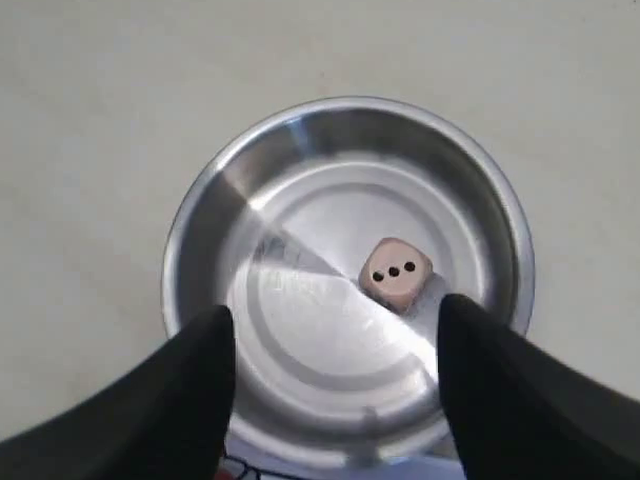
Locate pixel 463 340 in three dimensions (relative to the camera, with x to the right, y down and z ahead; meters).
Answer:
(0.028, 0.019, 0.101)

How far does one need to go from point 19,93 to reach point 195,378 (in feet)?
1.22

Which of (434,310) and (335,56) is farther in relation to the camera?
(335,56)

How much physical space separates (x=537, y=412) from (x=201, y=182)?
0.23m

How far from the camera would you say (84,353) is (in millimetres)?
306

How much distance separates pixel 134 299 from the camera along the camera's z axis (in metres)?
0.31

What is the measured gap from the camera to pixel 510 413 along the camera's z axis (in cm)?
8.1

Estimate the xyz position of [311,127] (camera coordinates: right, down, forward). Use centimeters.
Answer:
(-0.5, -6.3, 28.7)

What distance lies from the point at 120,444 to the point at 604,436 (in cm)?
5.7

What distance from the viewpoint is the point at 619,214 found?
0.28 meters

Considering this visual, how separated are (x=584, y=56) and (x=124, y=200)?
29.8 cm

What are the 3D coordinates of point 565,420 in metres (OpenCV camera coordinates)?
(0.031, 0.023, 0.067)

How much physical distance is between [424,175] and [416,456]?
147 millimetres

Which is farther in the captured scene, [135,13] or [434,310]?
[135,13]

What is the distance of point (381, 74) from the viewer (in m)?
0.33

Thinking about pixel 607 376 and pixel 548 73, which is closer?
pixel 607 376

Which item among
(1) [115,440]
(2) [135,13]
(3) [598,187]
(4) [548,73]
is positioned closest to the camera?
(1) [115,440]

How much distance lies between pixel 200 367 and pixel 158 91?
0.31 metres

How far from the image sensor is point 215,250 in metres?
0.30

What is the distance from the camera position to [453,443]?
25.7 cm

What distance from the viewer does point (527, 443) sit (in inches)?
2.95

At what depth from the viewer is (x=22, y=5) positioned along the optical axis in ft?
1.33

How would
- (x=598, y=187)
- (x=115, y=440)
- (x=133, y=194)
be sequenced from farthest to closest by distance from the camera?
(x=133, y=194)
(x=598, y=187)
(x=115, y=440)
